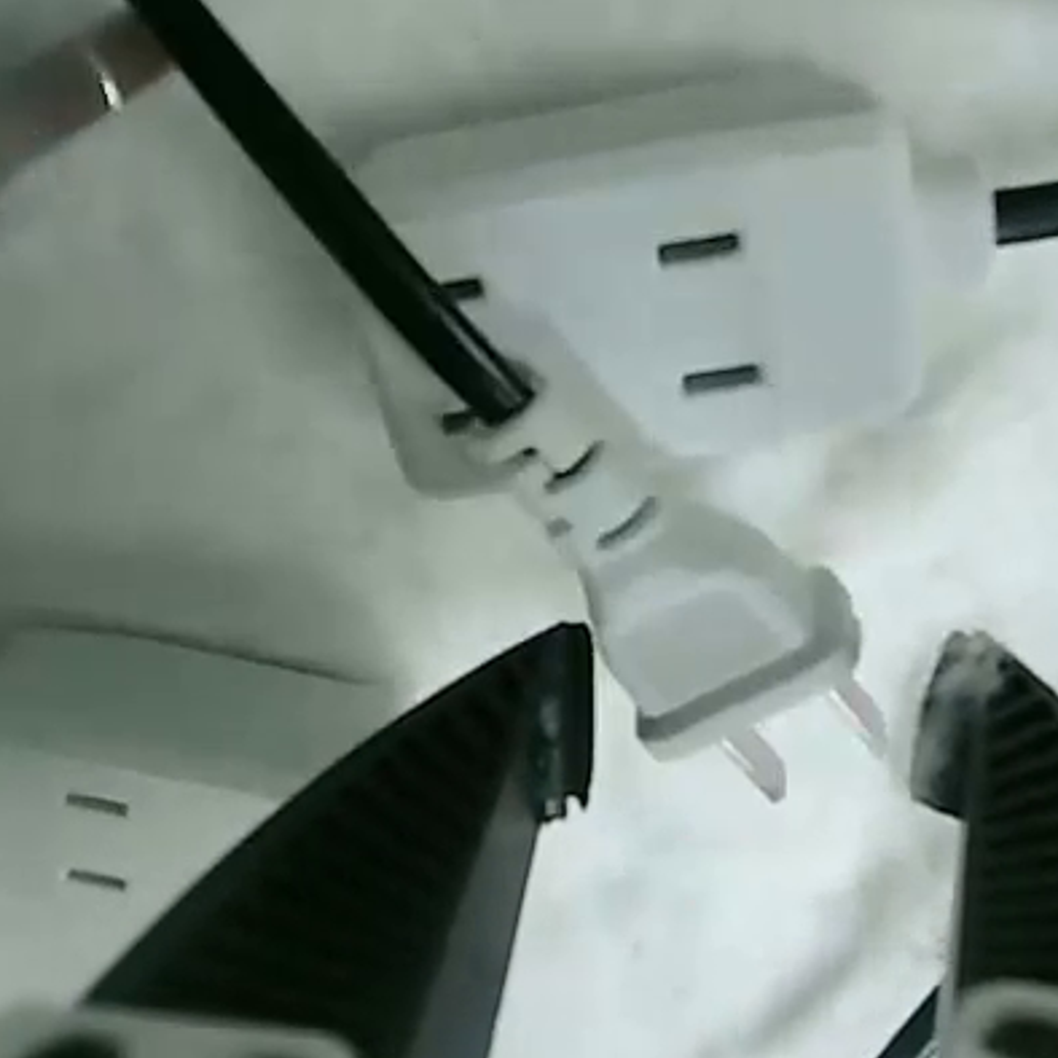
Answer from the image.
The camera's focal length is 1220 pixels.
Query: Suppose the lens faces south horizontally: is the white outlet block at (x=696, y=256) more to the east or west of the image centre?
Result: west
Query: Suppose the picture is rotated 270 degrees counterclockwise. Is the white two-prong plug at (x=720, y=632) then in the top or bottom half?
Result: bottom
